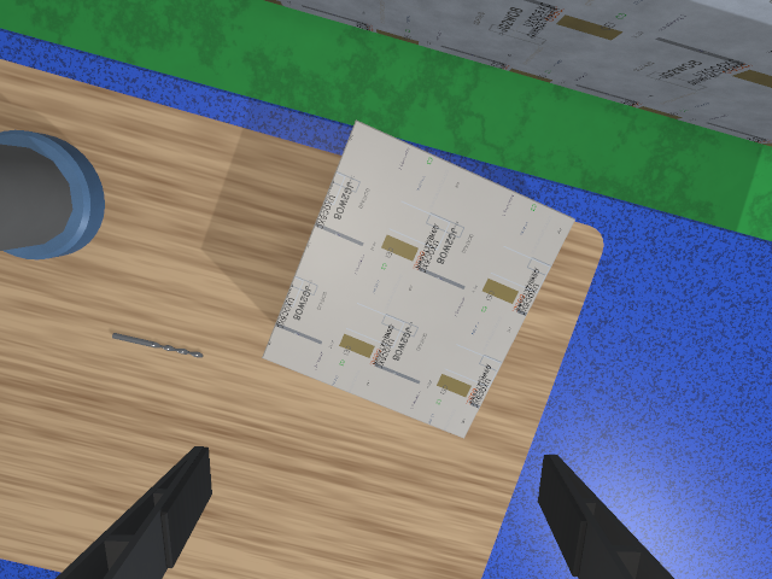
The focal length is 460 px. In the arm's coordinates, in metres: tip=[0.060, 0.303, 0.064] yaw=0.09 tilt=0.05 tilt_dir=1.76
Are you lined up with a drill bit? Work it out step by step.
Drill bit: pixel (153, 344)
Spot straight below the gripper: (381, 327)
Gap right in the picture: about -0.179 m
Gap up in the picture: about -0.036 m
Picture right, in the arm's axes = (cos(yaw), sin(yaw)) = (cos(0.09), sin(0.09)) = (0.996, 0.090)
Picture up, in the arm's axes = (-sin(yaw), cos(yaw)) = (-0.090, 0.996)
Move = gap right * picture right + gap up * picture up = -0.179 * (0.996, 0.090) + (-0.036) * (-0.090, 0.996) = (-0.175, -0.052) m
Target = tip + move = (0.060, 0.303) + (-0.175, -0.052) = (-0.115, 0.251) m
Length of the move = sqrt((-0.175)^2 + (-0.052)^2) = 0.183 m
Lined up (within 0.02 m)? 0.183 >= 0.02, so no
